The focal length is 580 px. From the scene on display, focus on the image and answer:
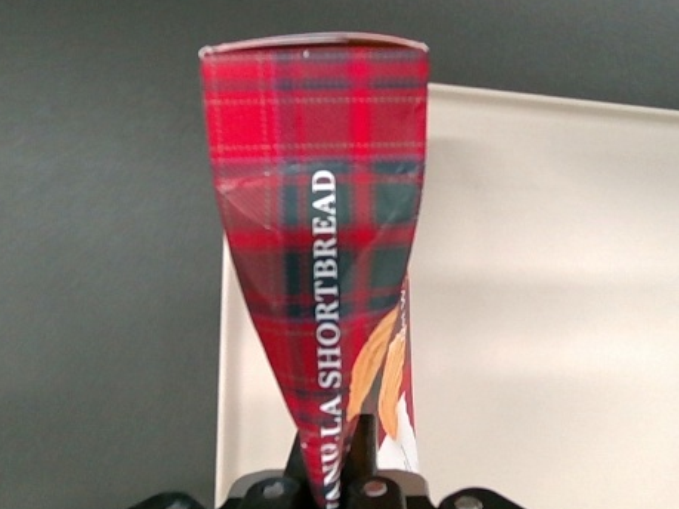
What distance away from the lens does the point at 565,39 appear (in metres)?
0.310

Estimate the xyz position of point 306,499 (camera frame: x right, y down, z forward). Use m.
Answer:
(-0.007, 0.050, 0.119)

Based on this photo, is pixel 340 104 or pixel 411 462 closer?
pixel 340 104

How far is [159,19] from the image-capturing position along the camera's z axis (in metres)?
0.279

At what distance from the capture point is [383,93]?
0.325ft

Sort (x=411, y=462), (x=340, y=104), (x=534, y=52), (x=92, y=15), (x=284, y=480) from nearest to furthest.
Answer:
1. (x=340, y=104)
2. (x=284, y=480)
3. (x=411, y=462)
4. (x=92, y=15)
5. (x=534, y=52)

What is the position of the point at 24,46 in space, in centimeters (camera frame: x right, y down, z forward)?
(-14.4, -9.6, 27.2)

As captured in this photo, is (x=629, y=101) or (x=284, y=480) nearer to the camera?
(x=284, y=480)

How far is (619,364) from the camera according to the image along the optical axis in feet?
1.073

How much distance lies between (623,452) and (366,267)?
302 mm

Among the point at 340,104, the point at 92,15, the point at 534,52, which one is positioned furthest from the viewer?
the point at 534,52

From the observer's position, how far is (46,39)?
0.895ft

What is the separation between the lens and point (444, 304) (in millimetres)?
309

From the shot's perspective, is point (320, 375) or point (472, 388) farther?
point (472, 388)

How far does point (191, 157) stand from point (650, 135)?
255 millimetres

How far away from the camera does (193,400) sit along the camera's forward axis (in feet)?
0.967

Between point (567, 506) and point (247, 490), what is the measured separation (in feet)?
0.911

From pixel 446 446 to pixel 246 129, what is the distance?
26.1 centimetres

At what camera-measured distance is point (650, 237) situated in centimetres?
32.5

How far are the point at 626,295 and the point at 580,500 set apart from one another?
12.5cm

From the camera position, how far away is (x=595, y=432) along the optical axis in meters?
0.328

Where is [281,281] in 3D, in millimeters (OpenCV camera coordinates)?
(-10, 5, 104)
